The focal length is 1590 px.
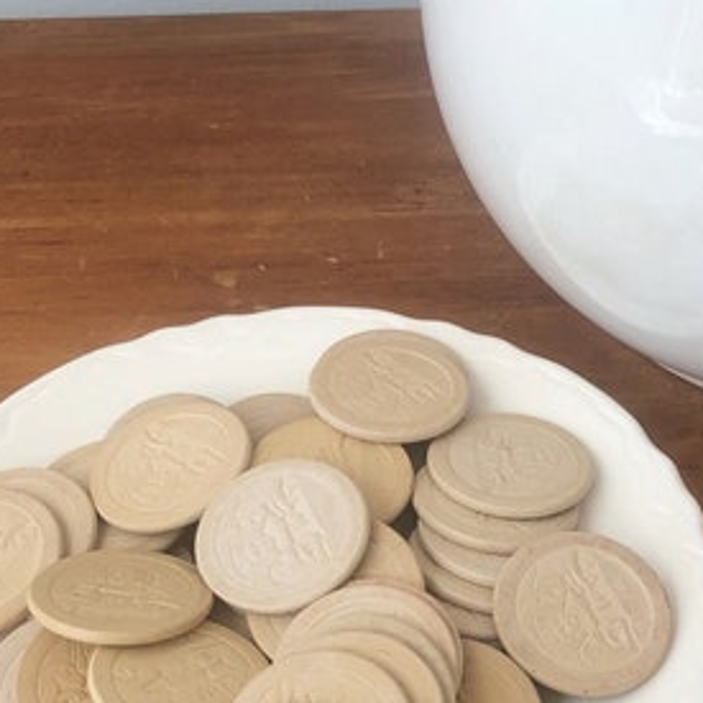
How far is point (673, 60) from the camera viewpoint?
425mm

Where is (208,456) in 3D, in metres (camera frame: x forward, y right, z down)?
(0.53, -0.05, 0.04)

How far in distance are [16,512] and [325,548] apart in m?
0.10

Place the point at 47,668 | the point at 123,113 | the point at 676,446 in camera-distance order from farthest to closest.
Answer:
1. the point at 123,113
2. the point at 676,446
3. the point at 47,668

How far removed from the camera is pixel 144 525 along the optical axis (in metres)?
0.52

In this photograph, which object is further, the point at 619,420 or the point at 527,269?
the point at 527,269

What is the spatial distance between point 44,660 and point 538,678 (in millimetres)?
149

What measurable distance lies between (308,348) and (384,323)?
30 mm

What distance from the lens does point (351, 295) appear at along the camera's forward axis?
2.12 feet

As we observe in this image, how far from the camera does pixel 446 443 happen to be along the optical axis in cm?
53

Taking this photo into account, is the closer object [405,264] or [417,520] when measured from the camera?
[417,520]

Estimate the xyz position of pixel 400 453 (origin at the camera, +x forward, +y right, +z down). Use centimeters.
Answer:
(54, 2, 3)

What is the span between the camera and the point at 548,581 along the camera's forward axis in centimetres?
49

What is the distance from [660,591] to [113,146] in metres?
0.36

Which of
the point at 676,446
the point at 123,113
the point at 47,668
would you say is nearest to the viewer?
the point at 47,668

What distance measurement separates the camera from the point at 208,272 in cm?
66

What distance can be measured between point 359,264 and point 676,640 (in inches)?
9.7

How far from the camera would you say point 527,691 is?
18.3 inches

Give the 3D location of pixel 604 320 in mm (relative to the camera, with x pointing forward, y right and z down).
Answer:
(522, 83, -10)

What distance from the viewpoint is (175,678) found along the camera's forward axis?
46cm

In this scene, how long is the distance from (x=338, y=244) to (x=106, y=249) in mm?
97

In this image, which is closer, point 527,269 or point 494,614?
point 494,614

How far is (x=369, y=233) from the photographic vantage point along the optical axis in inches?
26.7
